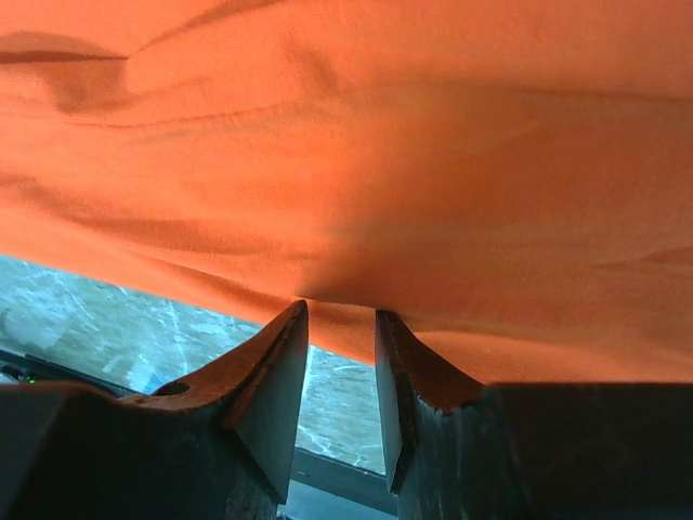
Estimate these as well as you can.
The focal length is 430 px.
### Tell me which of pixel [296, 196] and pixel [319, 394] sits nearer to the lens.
Pixel [296, 196].

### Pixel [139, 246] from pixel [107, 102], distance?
Roughly 7.1 centimetres.

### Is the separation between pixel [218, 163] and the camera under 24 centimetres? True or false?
True.

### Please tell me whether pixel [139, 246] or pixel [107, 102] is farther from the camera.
Pixel [139, 246].

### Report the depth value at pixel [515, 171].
Roughly 9.3 centimetres.

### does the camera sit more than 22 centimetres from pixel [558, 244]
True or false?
False.

